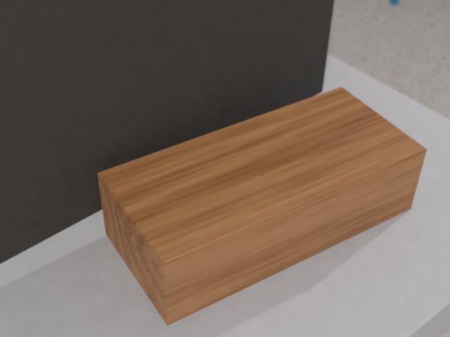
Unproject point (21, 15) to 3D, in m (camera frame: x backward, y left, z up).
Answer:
(-0.219, 0.067, 0.051)

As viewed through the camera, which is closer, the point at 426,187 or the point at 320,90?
the point at 426,187

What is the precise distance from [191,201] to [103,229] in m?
0.056

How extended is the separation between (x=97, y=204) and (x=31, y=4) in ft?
0.326

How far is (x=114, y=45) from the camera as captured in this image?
0.825 feet

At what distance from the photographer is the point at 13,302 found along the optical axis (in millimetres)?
253

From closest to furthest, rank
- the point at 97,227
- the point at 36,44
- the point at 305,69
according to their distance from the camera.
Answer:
the point at 36,44, the point at 97,227, the point at 305,69

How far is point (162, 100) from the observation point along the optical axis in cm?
28.4

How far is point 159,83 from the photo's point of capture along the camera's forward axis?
278 mm

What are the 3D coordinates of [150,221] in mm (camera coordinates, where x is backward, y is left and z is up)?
(-238, 27, -19)

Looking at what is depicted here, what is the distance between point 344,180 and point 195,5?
0.093 metres

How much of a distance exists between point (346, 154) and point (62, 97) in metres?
0.114

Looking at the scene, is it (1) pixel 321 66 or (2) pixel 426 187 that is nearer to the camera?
(2) pixel 426 187

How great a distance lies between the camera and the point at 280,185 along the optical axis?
0.834ft

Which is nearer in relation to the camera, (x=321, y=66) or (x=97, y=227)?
(x=97, y=227)

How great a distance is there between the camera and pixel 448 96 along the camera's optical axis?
1829 millimetres

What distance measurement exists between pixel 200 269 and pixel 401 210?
0.105 meters

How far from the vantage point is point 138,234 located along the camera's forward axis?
0.238 meters

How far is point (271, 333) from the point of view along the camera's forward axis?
0.244m

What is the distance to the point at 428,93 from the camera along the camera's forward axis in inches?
72.46

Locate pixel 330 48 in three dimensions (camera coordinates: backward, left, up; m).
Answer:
(-2.023, -0.323, 0.368)

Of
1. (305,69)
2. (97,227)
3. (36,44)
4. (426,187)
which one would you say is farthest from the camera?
(305,69)

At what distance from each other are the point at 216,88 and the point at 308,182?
0.243 ft
